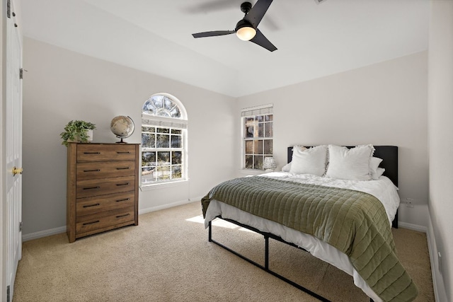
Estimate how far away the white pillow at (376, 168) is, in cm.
290.4
